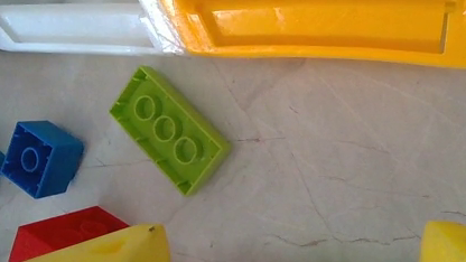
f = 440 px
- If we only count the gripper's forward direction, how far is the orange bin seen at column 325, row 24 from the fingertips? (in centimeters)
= 8.5
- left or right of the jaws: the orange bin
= right
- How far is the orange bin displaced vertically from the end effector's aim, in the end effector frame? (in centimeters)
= up by 2.0
